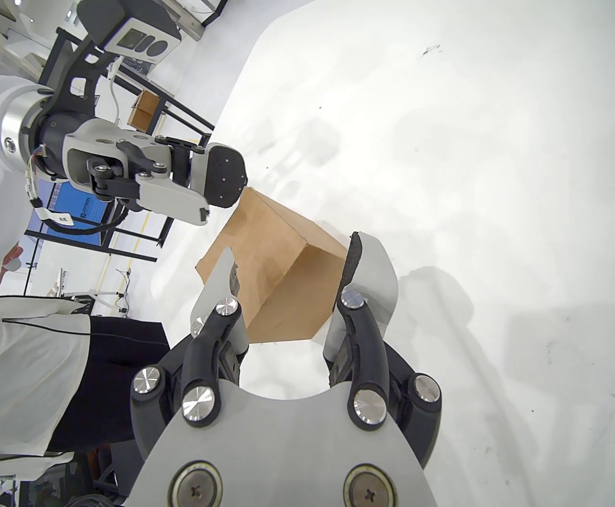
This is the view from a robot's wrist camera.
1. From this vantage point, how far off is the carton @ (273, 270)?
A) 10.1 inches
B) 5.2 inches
B
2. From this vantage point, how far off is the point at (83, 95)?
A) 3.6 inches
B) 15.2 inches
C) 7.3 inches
C
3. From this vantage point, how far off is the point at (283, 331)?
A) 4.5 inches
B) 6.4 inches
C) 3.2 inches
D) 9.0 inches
B
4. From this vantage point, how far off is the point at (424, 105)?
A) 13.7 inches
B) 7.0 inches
B
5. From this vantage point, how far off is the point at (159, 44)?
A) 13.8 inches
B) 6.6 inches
B
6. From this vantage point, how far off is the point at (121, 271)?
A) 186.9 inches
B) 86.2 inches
B
